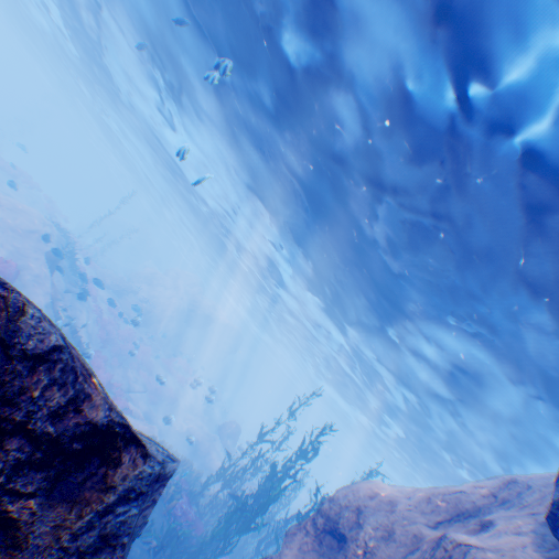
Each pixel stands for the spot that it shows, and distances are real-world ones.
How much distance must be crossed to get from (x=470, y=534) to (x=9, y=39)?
8824 centimetres

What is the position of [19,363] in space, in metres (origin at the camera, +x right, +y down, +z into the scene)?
(-1.79, 0.58, 2.29)

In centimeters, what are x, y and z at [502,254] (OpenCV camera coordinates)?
(510, -57, 850)

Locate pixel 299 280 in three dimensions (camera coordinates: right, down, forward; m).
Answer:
(1.17, 0.10, 21.97)

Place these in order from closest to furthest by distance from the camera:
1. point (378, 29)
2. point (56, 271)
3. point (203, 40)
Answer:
point (378, 29) → point (203, 40) → point (56, 271)

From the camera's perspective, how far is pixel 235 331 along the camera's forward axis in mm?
46875

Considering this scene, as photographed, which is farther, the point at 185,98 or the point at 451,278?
the point at 185,98

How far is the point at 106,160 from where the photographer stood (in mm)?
68547

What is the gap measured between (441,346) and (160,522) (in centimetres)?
1184

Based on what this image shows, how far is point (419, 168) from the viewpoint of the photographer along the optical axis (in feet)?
28.5

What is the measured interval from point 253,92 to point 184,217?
1180 inches

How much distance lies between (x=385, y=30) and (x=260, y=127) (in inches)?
266

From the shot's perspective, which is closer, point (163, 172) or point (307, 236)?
point (307, 236)

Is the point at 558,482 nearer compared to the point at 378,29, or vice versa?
the point at 558,482

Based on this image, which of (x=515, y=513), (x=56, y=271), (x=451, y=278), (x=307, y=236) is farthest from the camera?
(x=56, y=271)

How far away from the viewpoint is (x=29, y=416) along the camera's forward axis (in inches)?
90.5

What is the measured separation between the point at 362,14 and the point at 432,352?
463 inches

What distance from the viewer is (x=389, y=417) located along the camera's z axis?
27020 mm

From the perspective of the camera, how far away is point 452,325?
39.6 ft

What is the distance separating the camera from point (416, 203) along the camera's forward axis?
9576 millimetres

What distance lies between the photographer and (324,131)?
10.5 metres

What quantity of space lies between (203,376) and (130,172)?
3159 centimetres

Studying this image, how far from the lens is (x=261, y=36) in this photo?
9915 mm
